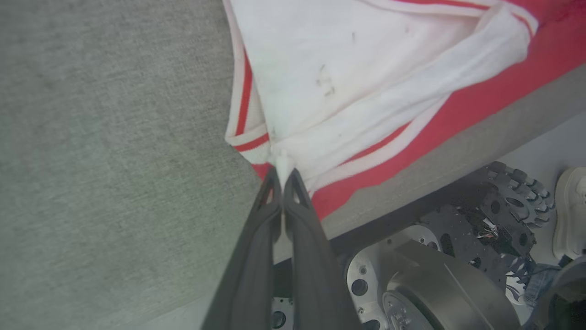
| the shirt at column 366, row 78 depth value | 129 millimetres |
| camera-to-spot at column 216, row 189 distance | 123 millimetres |
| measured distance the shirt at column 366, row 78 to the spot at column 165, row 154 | 116 millimetres |
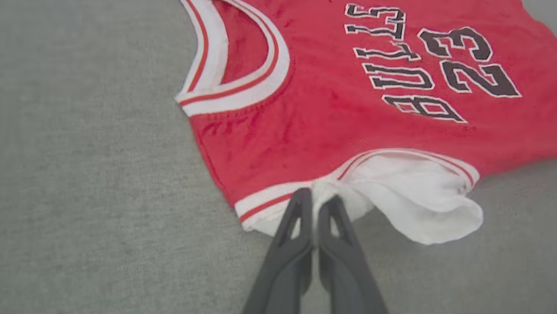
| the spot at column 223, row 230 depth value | 189 millimetres |
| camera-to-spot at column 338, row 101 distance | 244 millimetres |
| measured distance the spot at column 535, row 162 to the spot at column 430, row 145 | 114 millimetres |
